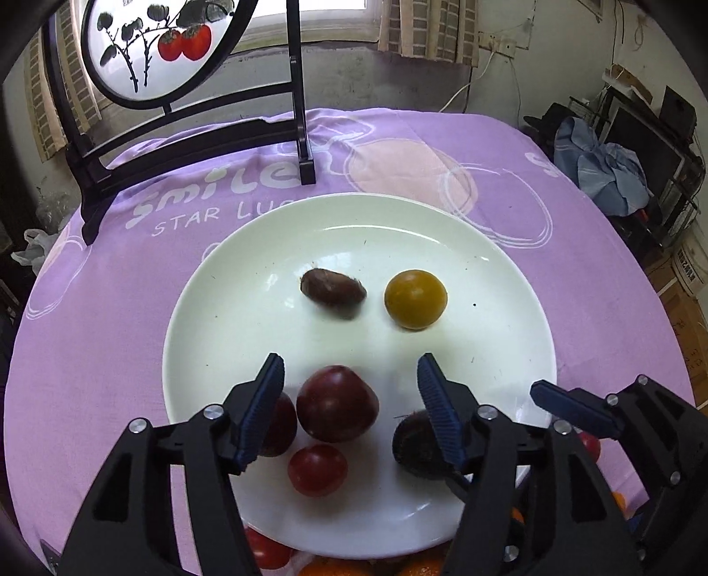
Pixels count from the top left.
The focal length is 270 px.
Which of these two is further from the camera: the spot at pixel (189, 382), the spot at pixel (339, 205)?
1. the spot at pixel (189, 382) 2. the spot at pixel (339, 205)
2.

Which of these two is further from the camera: the spot at pixel (402, 261), the spot at pixel (439, 379)?
1. the spot at pixel (439, 379) 2. the spot at pixel (402, 261)
2.

Which of these two is further from the camera: the spot at pixel (373, 436), the spot at pixel (437, 421)?
1. the spot at pixel (437, 421) 2. the spot at pixel (373, 436)
2.

Estimate the real-world distance between the spot at pixel (439, 379) and the spot at pixel (437, 421). Answer in centimetres.
1.6 centimetres

Could you work out the distance between the spot at pixel (373, 436) and the spot at pixel (189, 382)?
1. 11.8 centimetres 2. 5.7 centimetres 3. 16.9 centimetres 4. 8.2 centimetres
1.

How far away does the spot at pixel (226, 98) sit from the point where this was shot?
1. 13.5 centimetres 2. 24.4 centimetres
2.

